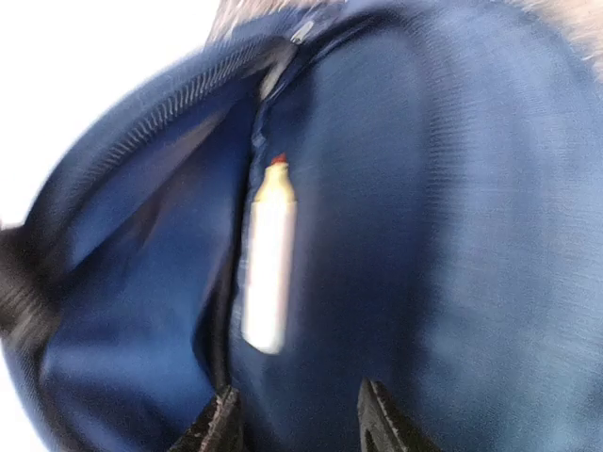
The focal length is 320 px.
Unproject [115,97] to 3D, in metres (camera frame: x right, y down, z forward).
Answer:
(-0.294, -0.215, 0.450)

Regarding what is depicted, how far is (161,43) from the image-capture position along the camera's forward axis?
0.48 m

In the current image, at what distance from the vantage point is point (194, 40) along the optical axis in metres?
0.52

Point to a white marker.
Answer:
(269, 262)

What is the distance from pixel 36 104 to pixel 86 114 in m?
0.09

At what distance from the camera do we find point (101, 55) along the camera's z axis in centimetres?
41.5

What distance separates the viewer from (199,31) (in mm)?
522

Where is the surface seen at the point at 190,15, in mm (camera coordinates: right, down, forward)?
(-195, -402, 502)

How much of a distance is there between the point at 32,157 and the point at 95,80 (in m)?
0.16

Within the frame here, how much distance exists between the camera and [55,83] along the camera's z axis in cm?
37.4

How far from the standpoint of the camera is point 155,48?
1.563ft

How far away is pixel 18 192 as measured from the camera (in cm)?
36.5

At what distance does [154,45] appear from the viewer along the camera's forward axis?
1.552 feet

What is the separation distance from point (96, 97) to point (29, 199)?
194mm

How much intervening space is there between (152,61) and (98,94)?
0.370 feet
